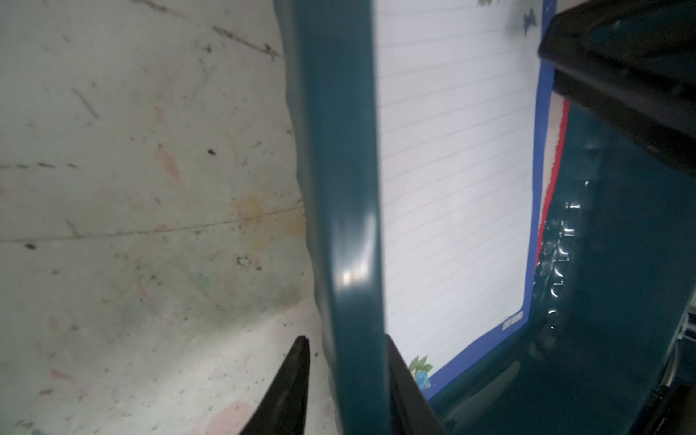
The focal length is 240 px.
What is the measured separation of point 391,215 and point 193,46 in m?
0.09

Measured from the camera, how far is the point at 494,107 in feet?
0.39

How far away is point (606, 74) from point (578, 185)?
0.10 metres

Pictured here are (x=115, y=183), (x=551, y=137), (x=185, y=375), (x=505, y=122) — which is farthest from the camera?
(x=551, y=137)

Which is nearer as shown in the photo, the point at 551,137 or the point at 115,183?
the point at 115,183

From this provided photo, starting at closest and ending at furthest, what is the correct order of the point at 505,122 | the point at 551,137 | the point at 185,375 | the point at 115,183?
1. the point at 115,183
2. the point at 185,375
3. the point at 505,122
4. the point at 551,137

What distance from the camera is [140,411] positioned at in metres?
0.09

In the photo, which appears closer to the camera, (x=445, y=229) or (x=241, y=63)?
(x=241, y=63)

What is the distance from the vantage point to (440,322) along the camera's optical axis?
0.490 feet

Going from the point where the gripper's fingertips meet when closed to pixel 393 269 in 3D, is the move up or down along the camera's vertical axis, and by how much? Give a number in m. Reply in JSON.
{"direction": "up", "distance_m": 0.023}

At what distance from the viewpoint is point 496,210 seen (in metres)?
0.14

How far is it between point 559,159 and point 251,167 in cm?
18.9

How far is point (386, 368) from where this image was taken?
0.07m

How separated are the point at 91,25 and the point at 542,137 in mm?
199

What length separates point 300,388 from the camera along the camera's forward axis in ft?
0.25

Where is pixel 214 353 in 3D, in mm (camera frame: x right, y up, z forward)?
(-52, -54, 99)

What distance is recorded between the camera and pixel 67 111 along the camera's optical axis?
6.5 cm

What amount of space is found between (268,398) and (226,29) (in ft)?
0.34

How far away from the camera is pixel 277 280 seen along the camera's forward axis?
0.340ft

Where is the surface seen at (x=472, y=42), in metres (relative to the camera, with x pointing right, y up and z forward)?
(0.055, 0.068, 0.104)

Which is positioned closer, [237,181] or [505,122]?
[237,181]

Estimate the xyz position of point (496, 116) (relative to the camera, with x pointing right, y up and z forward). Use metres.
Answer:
(0.076, 0.044, 0.121)

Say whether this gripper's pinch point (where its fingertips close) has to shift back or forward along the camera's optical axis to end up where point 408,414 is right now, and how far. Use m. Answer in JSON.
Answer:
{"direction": "back", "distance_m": 0.035}

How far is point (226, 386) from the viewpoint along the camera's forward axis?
105mm

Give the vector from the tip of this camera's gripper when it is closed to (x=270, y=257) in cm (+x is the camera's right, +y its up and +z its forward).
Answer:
(-3.0, 3.3, 0.5)

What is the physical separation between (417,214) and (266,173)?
7.0 centimetres

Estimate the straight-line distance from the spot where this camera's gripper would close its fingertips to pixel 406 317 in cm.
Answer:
5.4
